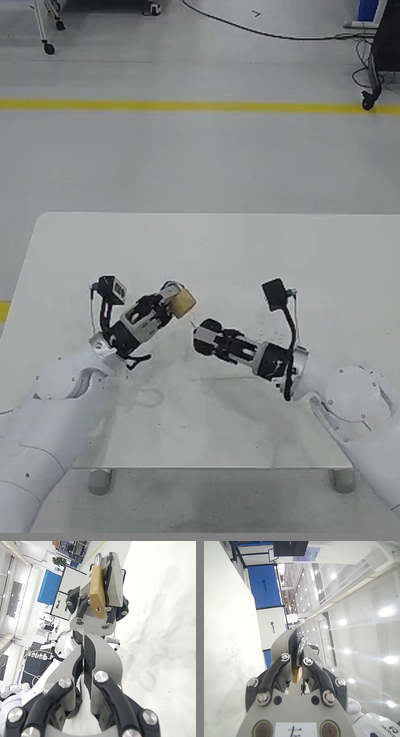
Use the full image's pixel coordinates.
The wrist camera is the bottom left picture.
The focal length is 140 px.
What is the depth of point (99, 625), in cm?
20.6
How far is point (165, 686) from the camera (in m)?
0.229
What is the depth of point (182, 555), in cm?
25.4
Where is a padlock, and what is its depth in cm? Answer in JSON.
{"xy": [98, 588], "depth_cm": 12.5}
